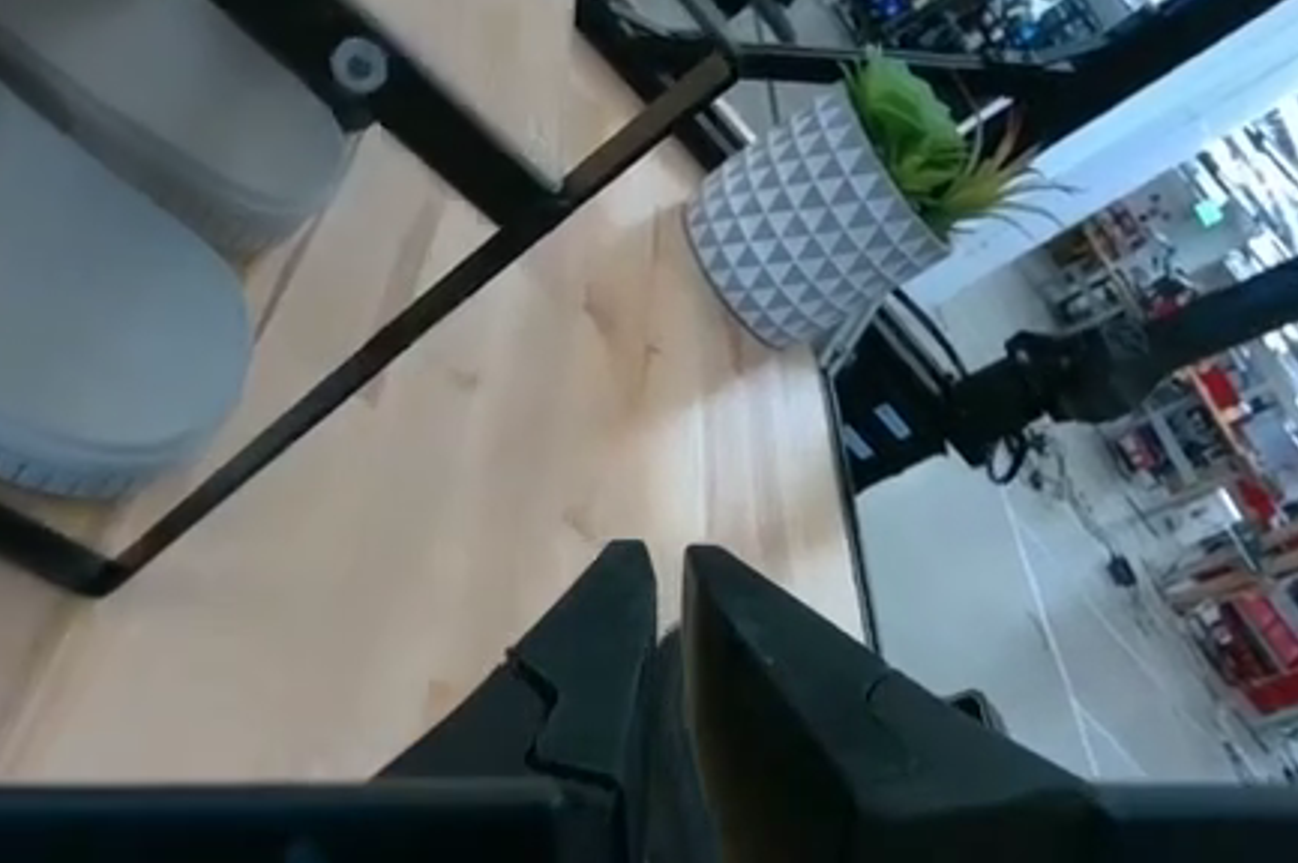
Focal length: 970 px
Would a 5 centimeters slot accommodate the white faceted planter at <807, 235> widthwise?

no

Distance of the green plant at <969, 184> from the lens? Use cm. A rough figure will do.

55 centimeters, roughly.

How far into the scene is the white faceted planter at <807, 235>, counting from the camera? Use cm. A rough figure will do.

Somewhere near 55 centimeters.

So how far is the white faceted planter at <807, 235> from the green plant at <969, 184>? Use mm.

Roughly 98 millimeters in a straight line.

